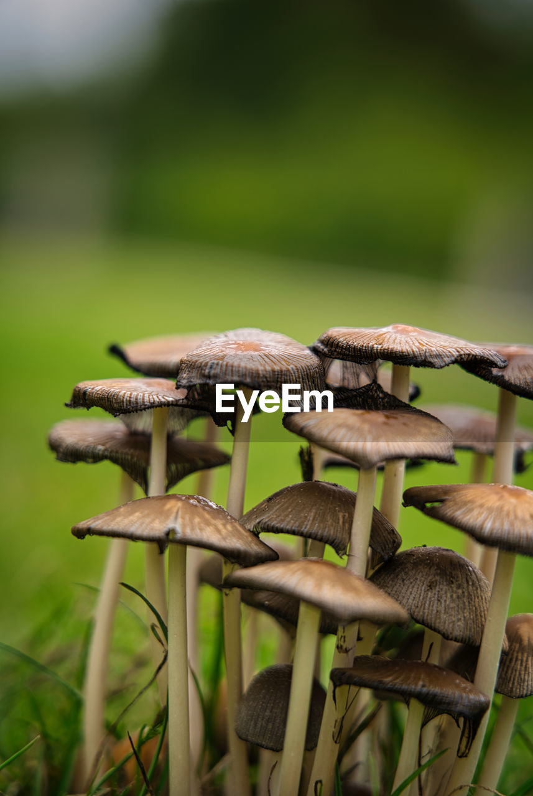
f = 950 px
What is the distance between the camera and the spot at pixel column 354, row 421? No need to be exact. 17 cm
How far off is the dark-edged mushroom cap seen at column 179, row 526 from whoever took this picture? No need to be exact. 17 cm
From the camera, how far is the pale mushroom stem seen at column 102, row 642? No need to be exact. 23 cm
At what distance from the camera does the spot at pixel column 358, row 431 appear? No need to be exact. 17 cm
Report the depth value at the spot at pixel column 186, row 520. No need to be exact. 17 cm
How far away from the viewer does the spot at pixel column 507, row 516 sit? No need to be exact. 16 cm
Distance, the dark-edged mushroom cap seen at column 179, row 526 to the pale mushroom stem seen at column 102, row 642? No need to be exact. 7 cm
